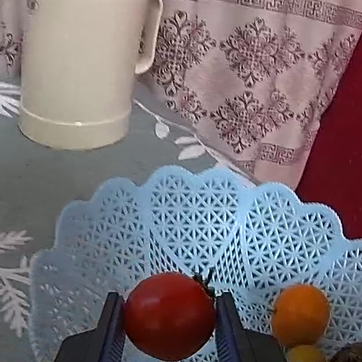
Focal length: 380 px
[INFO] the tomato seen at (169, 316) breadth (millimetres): 29
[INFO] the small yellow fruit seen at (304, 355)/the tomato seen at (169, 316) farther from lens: small yellow fruit
